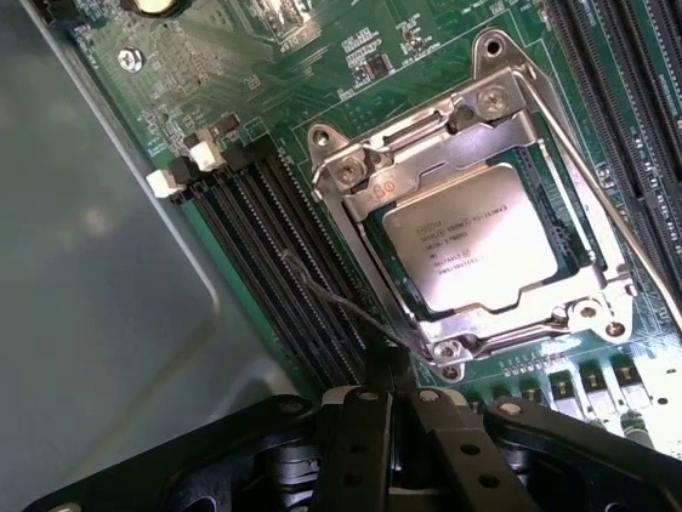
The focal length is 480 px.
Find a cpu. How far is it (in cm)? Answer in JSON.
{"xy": [481, 240], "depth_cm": 14.1}
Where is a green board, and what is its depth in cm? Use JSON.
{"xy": [443, 3], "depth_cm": 12.6}
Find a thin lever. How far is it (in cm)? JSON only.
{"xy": [334, 295], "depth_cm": 16.9}
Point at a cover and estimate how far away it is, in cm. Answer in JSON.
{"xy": [362, 205], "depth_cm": 14.7}
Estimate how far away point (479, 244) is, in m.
0.141
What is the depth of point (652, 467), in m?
0.078
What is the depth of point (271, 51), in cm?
14.4
